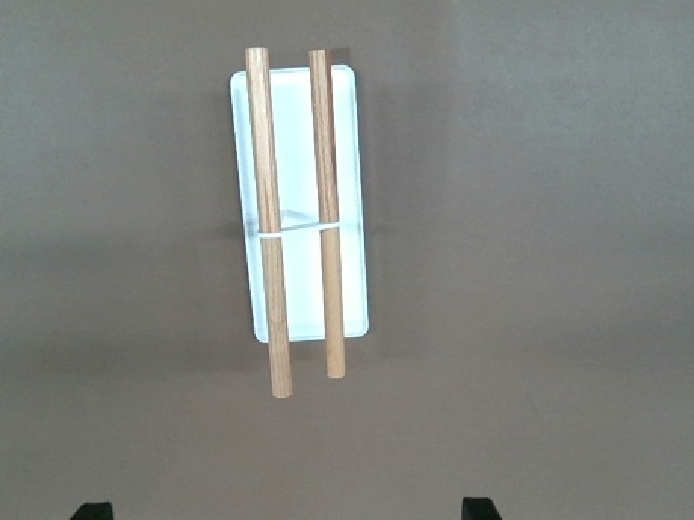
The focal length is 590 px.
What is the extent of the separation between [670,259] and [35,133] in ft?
1.914

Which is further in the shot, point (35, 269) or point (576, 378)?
point (576, 378)

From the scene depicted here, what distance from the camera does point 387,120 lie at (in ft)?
1.693

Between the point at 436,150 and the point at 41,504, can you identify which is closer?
the point at 436,150

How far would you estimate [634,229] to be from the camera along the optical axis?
545mm

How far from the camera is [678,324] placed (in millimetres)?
565

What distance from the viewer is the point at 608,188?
1.762 feet

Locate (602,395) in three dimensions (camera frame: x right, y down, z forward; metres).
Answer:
(0.250, 0.133, 0.574)

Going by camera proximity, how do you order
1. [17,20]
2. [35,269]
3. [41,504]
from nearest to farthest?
[17,20]
[35,269]
[41,504]

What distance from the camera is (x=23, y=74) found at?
0.494 metres

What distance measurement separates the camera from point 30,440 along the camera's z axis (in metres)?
0.553

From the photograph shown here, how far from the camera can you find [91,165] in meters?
0.510

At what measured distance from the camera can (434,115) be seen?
517 millimetres

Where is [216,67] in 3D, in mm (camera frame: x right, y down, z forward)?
(-111, -163, 501)

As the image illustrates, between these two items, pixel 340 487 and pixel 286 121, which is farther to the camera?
pixel 340 487

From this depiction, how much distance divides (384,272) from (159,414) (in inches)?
10.12

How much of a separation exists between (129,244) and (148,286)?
4.2 cm

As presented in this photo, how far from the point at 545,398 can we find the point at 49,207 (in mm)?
497

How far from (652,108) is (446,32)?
0.636 feet

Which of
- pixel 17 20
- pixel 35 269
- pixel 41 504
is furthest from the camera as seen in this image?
pixel 41 504

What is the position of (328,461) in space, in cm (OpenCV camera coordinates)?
(-1.8, 20.1, 57.4)

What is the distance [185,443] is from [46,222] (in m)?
0.245

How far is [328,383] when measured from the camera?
558mm
